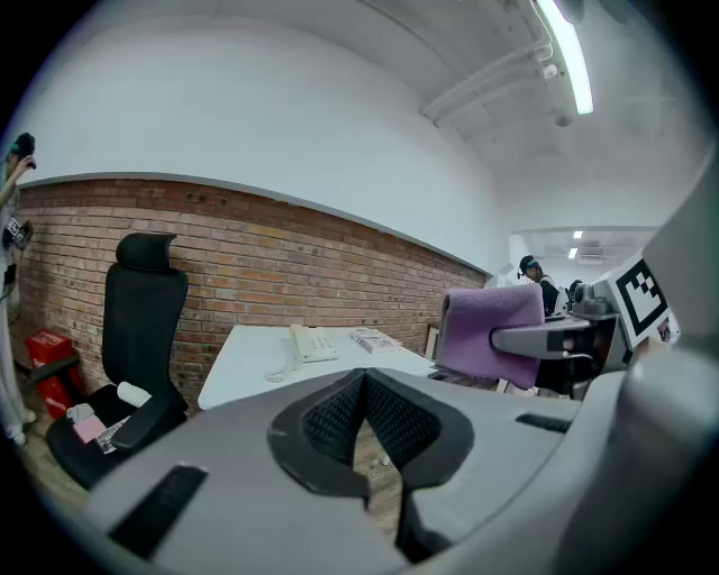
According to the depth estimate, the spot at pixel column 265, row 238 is 81 centimetres from the camera.
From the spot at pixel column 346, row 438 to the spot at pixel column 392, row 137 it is 154 centimetres.
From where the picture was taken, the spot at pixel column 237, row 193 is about 71 centimetres away.
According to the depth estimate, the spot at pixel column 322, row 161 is 79 centimetres from the camera.
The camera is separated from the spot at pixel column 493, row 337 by 16 centimetres.
